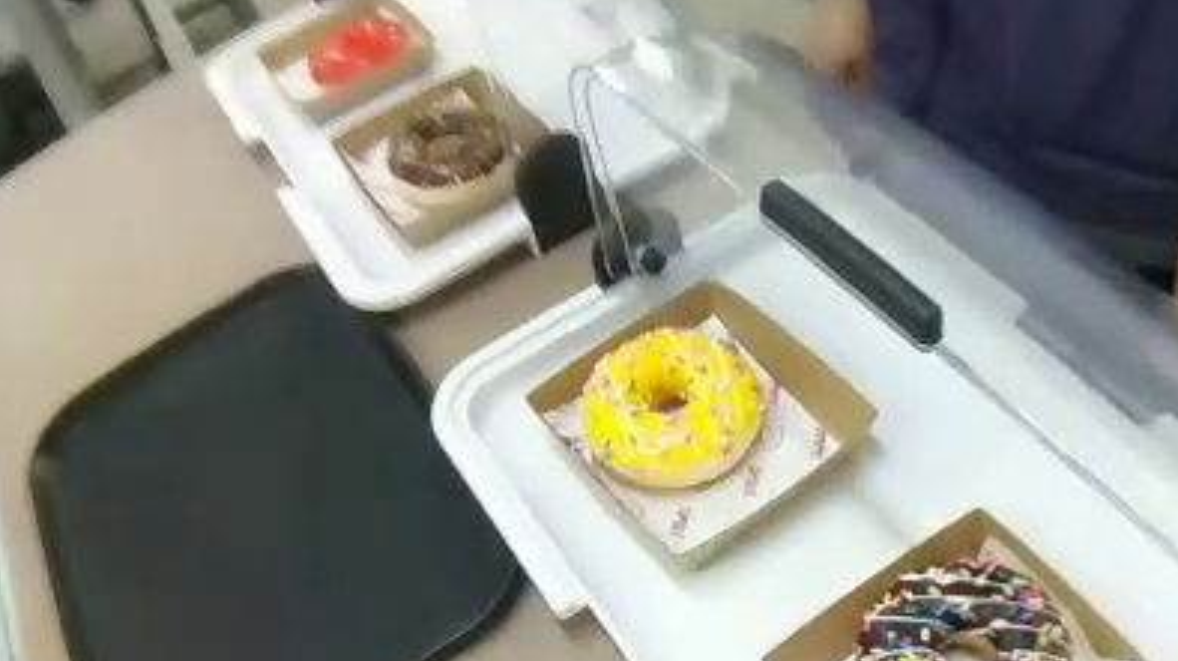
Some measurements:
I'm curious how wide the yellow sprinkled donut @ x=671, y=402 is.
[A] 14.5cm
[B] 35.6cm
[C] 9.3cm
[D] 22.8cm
[C] 9.3cm

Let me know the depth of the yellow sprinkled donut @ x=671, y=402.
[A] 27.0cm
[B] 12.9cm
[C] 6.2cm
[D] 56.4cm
[D] 56.4cm

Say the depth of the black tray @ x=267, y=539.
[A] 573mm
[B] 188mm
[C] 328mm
[A] 573mm

